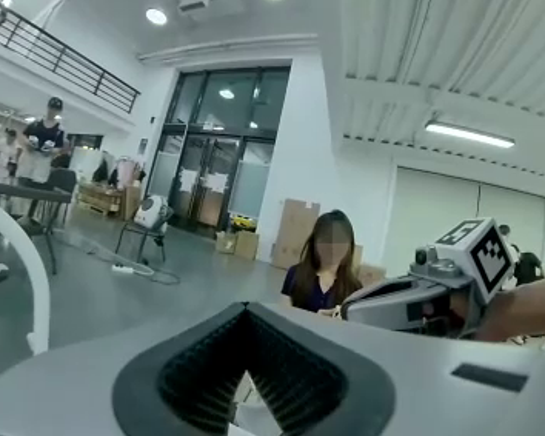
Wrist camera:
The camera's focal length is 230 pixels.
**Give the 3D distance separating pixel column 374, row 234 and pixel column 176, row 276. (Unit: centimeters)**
They're about 339.9 cm apart.

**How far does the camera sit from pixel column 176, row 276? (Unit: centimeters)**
Pixel column 176, row 276 sits about 239.5 cm away.

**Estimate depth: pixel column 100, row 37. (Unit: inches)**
157.6 in or so.

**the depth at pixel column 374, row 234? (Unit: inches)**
Looks like 163.5 in.

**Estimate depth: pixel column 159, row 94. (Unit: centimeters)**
It's 544.7 cm away.

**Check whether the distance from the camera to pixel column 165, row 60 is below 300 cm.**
no

